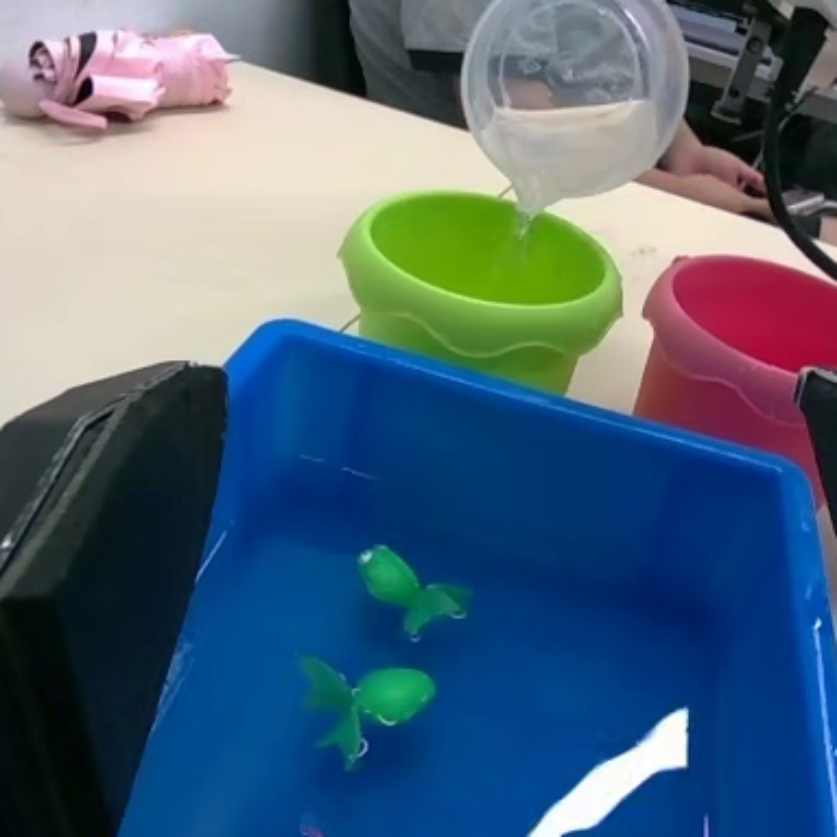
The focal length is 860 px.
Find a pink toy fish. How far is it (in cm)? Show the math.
Pixel: (71, 81)
Edges: (112, 31), (112, 112)
Apparent span = 112 − 31 = 81 px
Real span ≈ 6.1 cm
Distance from the camera = focal length × real span / apparent span = 860 × 6.1 / 81 = 64.8 cm
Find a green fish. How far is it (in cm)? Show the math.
Pixel: (392, 580)
Edges: (360, 572), (445, 617)
Apparent span = √((445 − 360)² + (617 − 572)²) = 96 px
Real span ≈ 3.1 cm
Distance from the camera = focal length × real span / apparent span = 860 × 3.1 / 96 = 27.8 cm
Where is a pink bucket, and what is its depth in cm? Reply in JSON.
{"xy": [706, 376], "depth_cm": 32.0}
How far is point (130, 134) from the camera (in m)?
0.639
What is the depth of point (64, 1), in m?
0.709
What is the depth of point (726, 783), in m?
0.236
